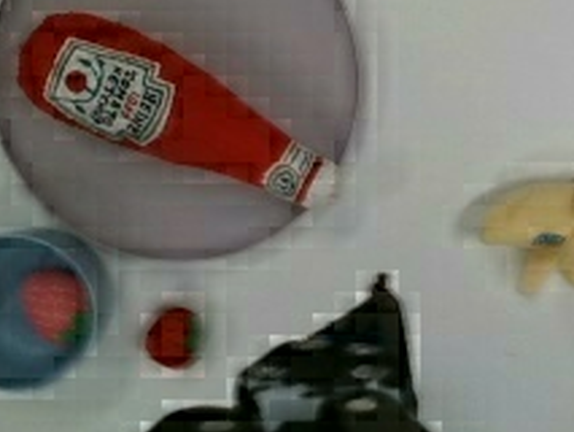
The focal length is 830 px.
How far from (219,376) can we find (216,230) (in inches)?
3.94

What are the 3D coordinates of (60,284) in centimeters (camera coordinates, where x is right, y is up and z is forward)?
(-15.0, -4.5, 57.2)

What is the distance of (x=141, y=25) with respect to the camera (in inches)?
22.39

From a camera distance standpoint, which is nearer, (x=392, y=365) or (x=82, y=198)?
(x=392, y=365)

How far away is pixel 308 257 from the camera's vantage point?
0.580 metres

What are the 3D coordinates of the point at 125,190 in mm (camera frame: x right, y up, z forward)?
(-109, 18, 577)

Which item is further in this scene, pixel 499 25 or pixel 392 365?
pixel 499 25

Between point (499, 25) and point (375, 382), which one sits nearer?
point (375, 382)

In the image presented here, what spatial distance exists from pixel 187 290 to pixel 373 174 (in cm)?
15.1

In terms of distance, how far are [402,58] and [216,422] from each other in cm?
49.6

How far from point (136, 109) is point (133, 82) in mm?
17

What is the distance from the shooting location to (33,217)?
0.587m

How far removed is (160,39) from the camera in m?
0.569

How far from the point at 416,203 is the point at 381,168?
0.035 meters

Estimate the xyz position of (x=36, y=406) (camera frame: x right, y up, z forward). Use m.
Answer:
(-0.169, -0.128, 0.590)

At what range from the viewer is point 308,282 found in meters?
0.580

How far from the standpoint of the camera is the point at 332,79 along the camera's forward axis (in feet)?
1.869

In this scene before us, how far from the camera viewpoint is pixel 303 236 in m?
0.580

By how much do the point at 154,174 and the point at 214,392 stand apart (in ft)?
0.509

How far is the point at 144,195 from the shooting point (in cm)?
57.7

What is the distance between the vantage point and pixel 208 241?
576 mm
